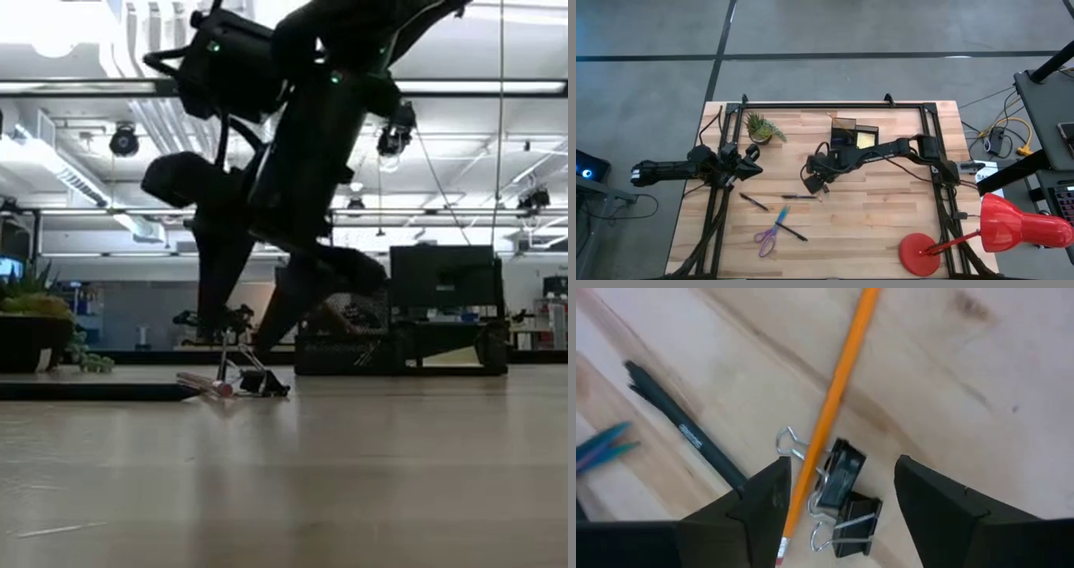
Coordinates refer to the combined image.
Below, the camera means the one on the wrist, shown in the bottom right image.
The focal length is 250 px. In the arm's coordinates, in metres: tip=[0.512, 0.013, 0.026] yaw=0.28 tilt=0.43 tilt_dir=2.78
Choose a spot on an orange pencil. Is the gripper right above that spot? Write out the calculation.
Orange pencil: at (837, 397)
Where the gripper would land: (857, 462)
Error right in the picture ~ -0.014 m
Error up in the picture ~ 0.031 m
Picture right, in the arm's axes = (cos(yaw), sin(yaw)) = (cos(0.28), sin(0.28)) = (0.961, 0.276)
Picture up, in the arm's axes = (-sin(yaw), cos(yaw)) = (-0.276, 0.961)
Move = error right * picture right + error up * picture up = -0.014 * (0.961, 0.276) + 0.031 * (-0.276, 0.961) = (-0.022, 0.026) m
Goal = tip + move = (0.512, 0.013) + (-0.022, 0.026) = (0.490, 0.039) m
Distance to move = sqrt((-0.022)**2 + 0.026**2) = 0.034 m
Lined up (within 0.02 m)? 0.034 >= 0.02, so no
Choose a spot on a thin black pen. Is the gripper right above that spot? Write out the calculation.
Thin black pen: at (685, 428)
Where the gripper would land: (857, 462)
Error right in the picture ~ -0.114 m
Error up in the picture ~ 0.012 m
Picture right, in the arm's axes = (cos(yaw), sin(yaw)) = (cos(0.28), sin(0.28)) = (0.961, 0.276)
Picture up, in the arm's axes = (-sin(yaw), cos(yaw)) = (-0.276, 0.961)
Move = error right * picture right + error up * picture up = -0.114 * (0.961, 0.276) + 0.012 * (-0.276, 0.961) = (-0.113, -0.020) m
Goal = tip + move = (0.512, 0.013) + (-0.113, -0.020) = (0.399, -0.007) m
Distance to move = sqrt((-0.113)**2 + (-0.020)**2) = 0.115 m
Lined up (within 0.02 m)? 0.115 >= 0.02, so no
